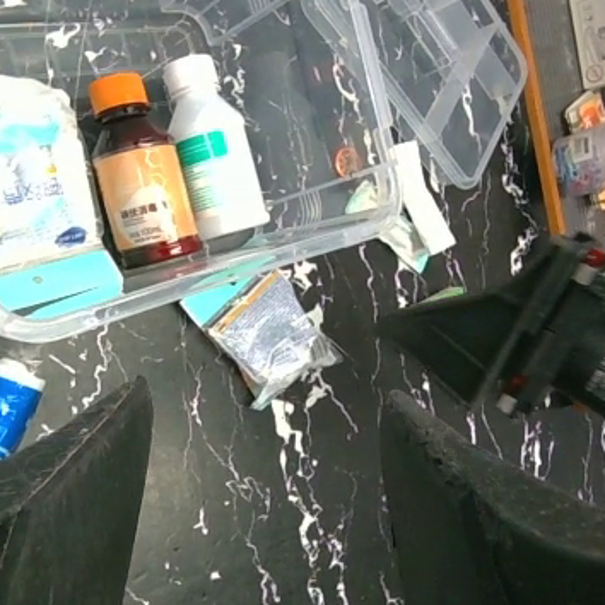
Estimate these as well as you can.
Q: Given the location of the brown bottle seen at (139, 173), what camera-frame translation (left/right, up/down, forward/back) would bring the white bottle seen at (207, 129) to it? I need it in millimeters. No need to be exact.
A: left 32 / down 29 / back 25
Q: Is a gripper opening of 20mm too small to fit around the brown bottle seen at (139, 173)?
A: yes
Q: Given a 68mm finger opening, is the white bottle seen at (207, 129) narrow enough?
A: yes
